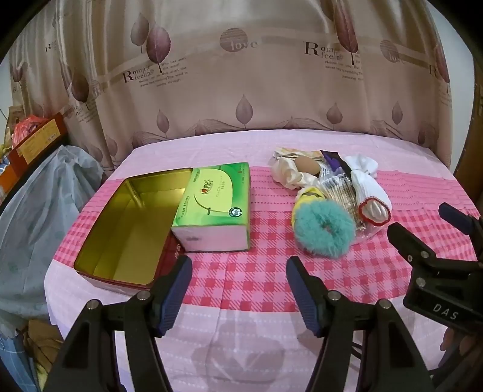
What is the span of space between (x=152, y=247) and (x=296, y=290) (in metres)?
0.258

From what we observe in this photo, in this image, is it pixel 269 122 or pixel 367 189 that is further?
pixel 269 122

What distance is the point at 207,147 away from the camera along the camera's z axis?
1.687 ft

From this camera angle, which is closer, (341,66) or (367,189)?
(367,189)

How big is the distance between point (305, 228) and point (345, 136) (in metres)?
0.423

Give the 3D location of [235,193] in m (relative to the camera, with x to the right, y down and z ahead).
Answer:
(-0.008, -0.003, 0.245)

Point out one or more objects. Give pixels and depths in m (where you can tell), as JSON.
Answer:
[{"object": "patterned curtain", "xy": [242, 75], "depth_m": 0.456}, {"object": "cream scrunchie", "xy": [290, 175], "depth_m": 0.300}, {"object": "yellow soft toy", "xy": [310, 195], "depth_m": 0.274}, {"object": "teal fluffy scrunchie", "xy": [325, 228], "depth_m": 0.220}, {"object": "open gold-lined tin box", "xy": [120, 229], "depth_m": 0.309}, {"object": "grey-blue plastic bag", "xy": [44, 211]}]

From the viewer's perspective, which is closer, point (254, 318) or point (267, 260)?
point (254, 318)

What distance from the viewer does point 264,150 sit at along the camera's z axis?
0.461 m

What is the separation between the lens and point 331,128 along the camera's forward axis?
0.517 m

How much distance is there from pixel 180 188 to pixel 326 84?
488mm

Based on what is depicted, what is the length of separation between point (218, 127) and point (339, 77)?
1.353ft

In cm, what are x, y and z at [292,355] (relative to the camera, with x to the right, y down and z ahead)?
(5.5, 16.6, 13.6)

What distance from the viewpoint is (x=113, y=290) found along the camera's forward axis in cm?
19.8

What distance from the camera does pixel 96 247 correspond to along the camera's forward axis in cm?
24.8

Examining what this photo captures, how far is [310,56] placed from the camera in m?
0.383

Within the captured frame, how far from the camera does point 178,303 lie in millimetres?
82

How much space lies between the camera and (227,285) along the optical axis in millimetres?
212
